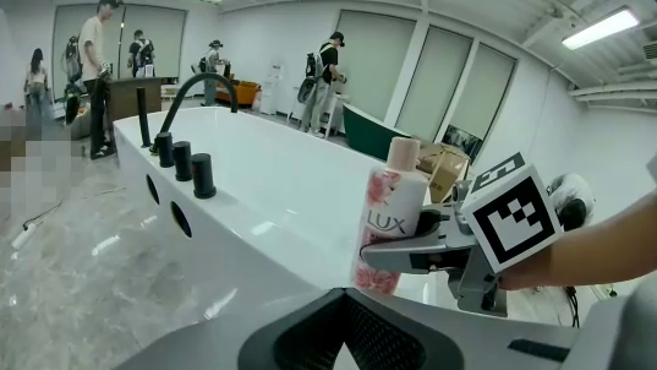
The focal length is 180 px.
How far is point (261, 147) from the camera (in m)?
1.067
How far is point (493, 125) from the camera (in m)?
2.663
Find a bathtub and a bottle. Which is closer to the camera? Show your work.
Bathtub: pixel (277, 233), depth ≈ 30.8 cm
Bottle: pixel (397, 189), depth ≈ 17.3 cm
Depths: 17.3 < 30.8
Closer to the camera: bottle
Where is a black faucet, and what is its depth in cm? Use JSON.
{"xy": [201, 76], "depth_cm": 41.7}
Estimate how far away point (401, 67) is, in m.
2.916
